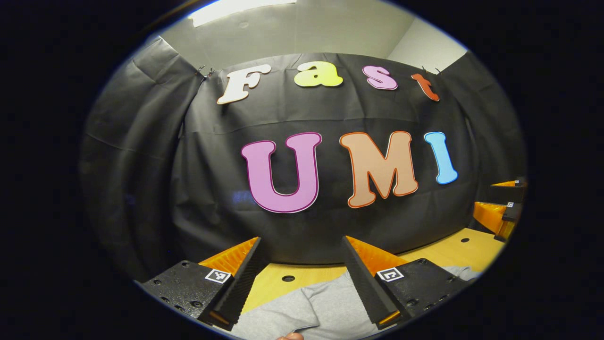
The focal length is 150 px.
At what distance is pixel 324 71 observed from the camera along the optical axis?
609mm

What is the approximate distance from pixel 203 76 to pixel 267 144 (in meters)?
0.800

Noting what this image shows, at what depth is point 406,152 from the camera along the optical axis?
514 mm

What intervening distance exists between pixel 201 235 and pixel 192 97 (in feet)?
2.710

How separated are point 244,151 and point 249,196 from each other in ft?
0.675

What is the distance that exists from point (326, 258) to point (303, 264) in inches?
4.62

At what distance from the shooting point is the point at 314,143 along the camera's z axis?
52.7 centimetres

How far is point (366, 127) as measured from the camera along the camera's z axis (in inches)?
21.53

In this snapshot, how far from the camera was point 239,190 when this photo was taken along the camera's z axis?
0.569m

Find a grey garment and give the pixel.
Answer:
(311, 309)

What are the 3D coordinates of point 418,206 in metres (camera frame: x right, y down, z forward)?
(0.511, 0.170, 0.499)

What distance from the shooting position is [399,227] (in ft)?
1.640

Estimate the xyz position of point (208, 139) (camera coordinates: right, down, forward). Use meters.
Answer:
(-0.426, -0.167, 0.580)

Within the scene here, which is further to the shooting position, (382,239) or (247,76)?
(247,76)

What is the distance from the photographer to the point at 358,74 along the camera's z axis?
588mm

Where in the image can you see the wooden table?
(453,252)

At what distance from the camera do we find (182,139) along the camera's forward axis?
549mm

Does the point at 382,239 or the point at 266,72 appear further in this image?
the point at 266,72

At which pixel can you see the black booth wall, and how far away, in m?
(302, 189), 0.539 m
